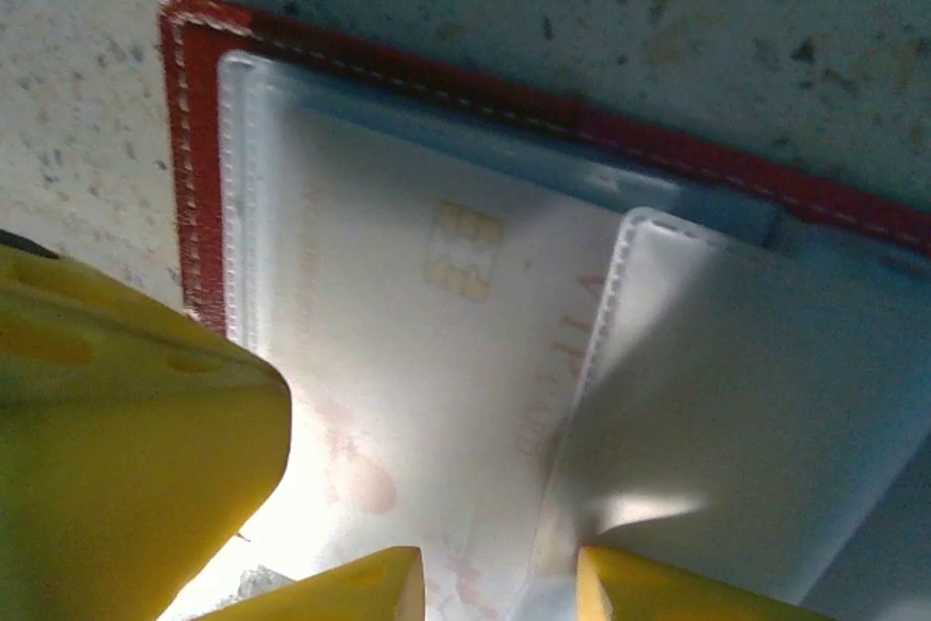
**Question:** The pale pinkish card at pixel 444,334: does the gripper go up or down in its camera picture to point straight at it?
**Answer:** up

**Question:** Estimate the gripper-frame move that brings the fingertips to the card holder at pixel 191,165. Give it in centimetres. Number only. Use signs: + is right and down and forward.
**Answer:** [-4.9, -5.7, 2.9]

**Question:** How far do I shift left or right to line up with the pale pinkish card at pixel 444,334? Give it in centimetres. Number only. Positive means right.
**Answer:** -0.8

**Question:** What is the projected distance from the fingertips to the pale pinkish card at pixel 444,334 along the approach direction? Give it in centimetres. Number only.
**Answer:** 0.7

